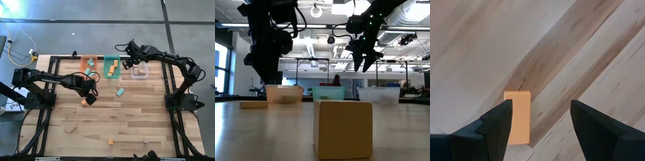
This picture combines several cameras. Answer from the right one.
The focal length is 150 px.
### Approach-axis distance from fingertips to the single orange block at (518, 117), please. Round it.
4cm

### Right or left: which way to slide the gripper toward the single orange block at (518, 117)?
left

